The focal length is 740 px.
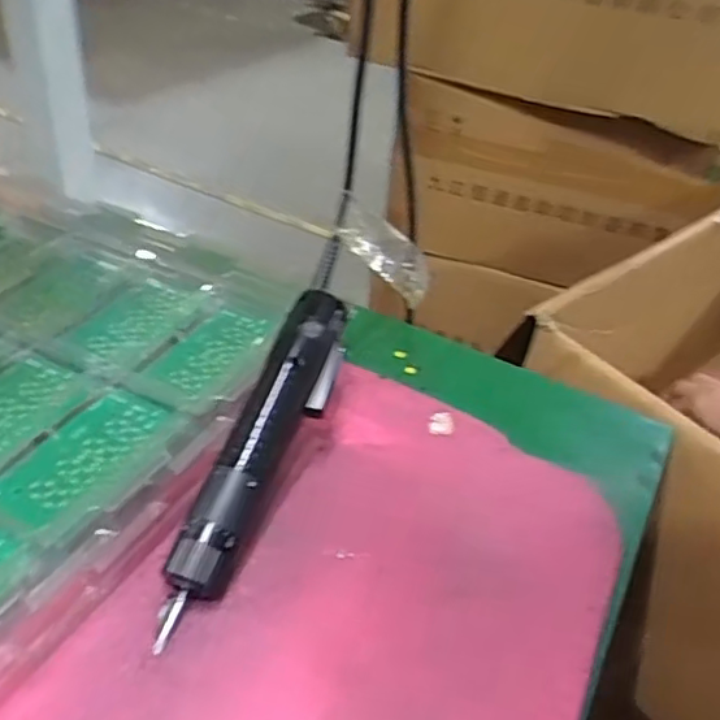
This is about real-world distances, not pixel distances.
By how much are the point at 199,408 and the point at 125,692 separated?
163 mm

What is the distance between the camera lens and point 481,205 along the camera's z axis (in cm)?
110.2

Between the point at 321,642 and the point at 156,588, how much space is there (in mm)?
91

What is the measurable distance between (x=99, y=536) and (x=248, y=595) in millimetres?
82

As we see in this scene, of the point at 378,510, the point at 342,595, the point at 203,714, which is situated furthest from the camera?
the point at 378,510

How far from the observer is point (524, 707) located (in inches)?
14.17

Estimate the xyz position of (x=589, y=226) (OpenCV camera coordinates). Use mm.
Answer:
(326, -189, 1042)

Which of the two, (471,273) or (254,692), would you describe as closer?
(254,692)

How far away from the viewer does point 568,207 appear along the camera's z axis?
40.94 inches

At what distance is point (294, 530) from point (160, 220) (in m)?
2.178

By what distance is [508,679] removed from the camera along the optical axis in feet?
1.221

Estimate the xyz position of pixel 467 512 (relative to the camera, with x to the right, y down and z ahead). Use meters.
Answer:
(0.066, 0.094, 0.458)

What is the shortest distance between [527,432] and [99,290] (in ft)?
1.092

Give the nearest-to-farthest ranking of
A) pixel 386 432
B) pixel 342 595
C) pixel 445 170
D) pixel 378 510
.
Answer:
pixel 342 595 → pixel 378 510 → pixel 386 432 → pixel 445 170

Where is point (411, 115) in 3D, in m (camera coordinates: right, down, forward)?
(0.074, -0.353, 1.057)

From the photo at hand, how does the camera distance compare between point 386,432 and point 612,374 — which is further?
point 612,374

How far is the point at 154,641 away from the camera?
37.1cm

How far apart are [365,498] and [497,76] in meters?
0.796

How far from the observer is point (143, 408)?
458 millimetres

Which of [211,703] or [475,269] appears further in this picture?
[475,269]

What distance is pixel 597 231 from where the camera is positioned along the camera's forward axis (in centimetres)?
104.7

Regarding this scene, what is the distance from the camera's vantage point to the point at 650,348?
2.978ft

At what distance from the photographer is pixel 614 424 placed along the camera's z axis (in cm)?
53.2
